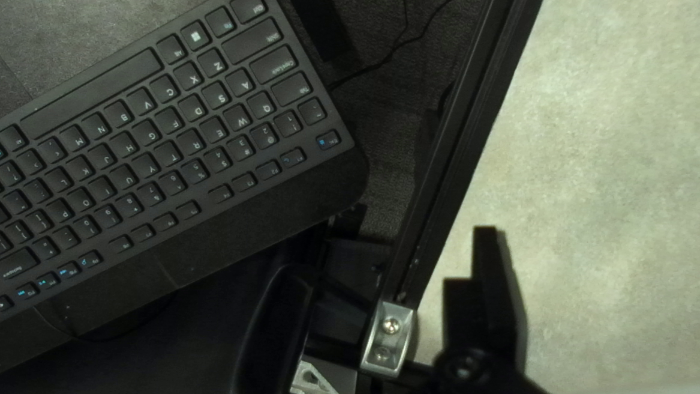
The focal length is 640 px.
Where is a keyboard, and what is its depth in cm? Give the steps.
Pixel: (199, 119)
Endpoints: (18, 109), (106, 269)
Size in the image = sqrt((106 - 18)**2 + (269 - 109)**2) = 183 px
Physical size ~ 12.7 cm
Depth = focal length * physical size / size in the image = 640 * 12.7 / 183 = 44.4 cm
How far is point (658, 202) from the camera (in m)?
0.30
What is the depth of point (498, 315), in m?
0.12
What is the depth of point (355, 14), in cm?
111.5
